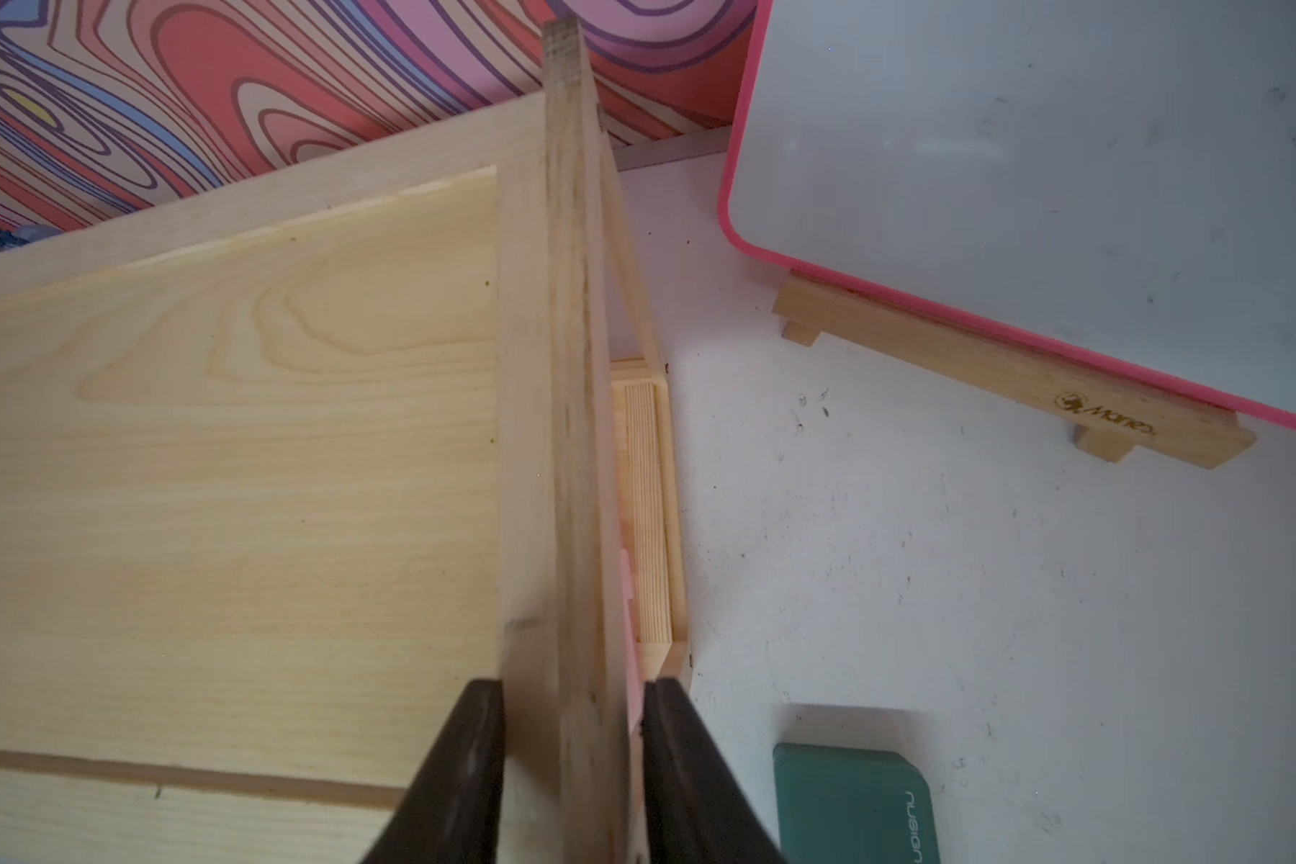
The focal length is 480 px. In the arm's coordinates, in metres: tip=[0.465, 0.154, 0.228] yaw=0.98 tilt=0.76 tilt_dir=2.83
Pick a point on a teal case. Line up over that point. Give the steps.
Teal case: pixel (852, 796)
Where the gripper would land: (585, 707)
Error right in the image ≈ 0.086 m
Error up in the image ≈ -0.074 m
Image right, in the arm's axes = (cos(yaw), sin(yaw)) = (cos(0.98), sin(0.98)) = (0.557, 0.830)
Image up, in the arm's axes = (-sin(yaw), cos(yaw)) = (-0.830, 0.557)
Move = error right * image right + error up * image up = 0.086 * (0.557, 0.830) + (-0.074) * (-0.830, 0.557) = (0.109, 0.030) m
New position = tip + move = (0.465, 0.154) + (0.109, 0.030) = (0.574, 0.184) m
Distance to move = sqrt(0.109^2 + 0.030^2) = 0.113 m
Lined up already (within 0.02 m)? 0.113 >= 0.02, so no
